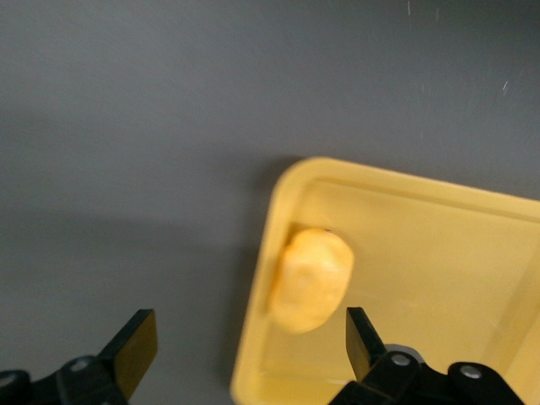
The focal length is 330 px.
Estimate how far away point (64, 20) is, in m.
0.226
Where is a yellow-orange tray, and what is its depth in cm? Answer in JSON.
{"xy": [421, 244], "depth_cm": 29.3}
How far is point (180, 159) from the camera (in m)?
0.263
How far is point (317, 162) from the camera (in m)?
0.245
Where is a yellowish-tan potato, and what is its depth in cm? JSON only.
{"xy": [310, 281], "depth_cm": 26.3}
